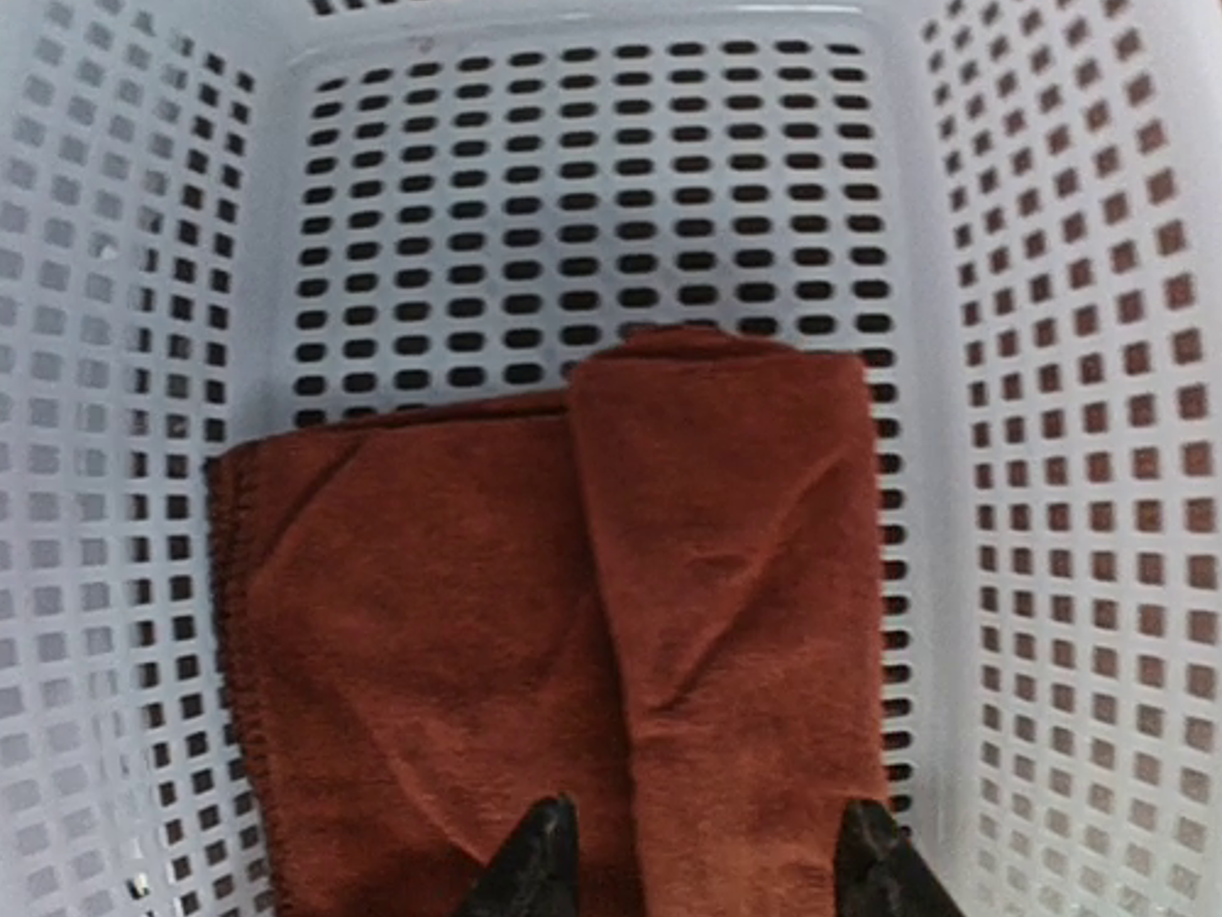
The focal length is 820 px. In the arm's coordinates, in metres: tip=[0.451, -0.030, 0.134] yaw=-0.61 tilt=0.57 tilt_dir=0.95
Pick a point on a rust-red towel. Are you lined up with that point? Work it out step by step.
Rust-red towel: at (729, 460)
Spot straight below the gripper: (703, 715)
Error right in the image ≈ 0.006 m
Error up in the image ≈ 0.054 m
Image right, in the arm's axes = (cos(yaw), sin(yaw)) = (cos(-0.61), sin(-0.61)) = (0.820, -0.573)
Image up, in the arm's axes = (-sin(yaw), cos(yaw)) = (0.573, 0.820)
Move = error right × image right + error up × image up = 0.006 × (0.820, -0.573) + 0.054 × (0.573, 0.820) = (0.036, 0.041) m
Target = tip + move = (0.451, -0.030) + (0.036, 0.041) = (0.487, 0.011) m
Distance to move = √(0.036² + 0.041²) = 0.055 m
Lined up (within 0.02 m)? 0.055 ≥ 0.02, so no
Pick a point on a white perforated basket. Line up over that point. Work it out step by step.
White perforated basket: at (360, 106)
Spot straight below the gripper: (703, 715)
Error right in the image ≈ -0.105 m
Error up in the image ≈ 0.164 m
Image right, in the arm's axes = (cos(yaw), sin(yaw)) = (cos(-0.61), sin(-0.61)) = (0.820, -0.573)
Image up, in the arm's axes = (-sin(yaw), cos(yaw)) = (0.573, 0.820)
Move = error right × image right + error up × image up = -0.105 × (0.820, -0.573) + 0.164 × (0.573, 0.820) = (0.008, 0.195) m
Target = tip + move = (0.451, -0.030) + (0.008, 0.195) = (0.459, 0.165) m
Distance to move = √(0.008² + 0.195²) = 0.195 m
Lined up to begin with (within 0.02 m)? 0.195 ≥ 0.02, so no
